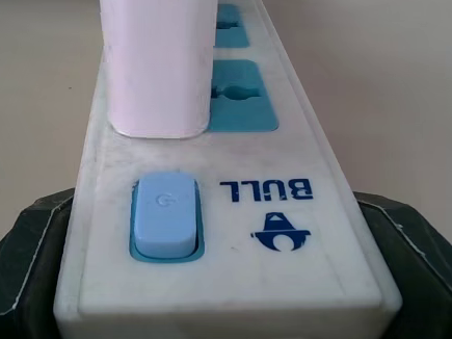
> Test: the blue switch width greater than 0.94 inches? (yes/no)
No.
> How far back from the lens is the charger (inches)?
2.8 inches.
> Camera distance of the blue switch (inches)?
2.7 inches.
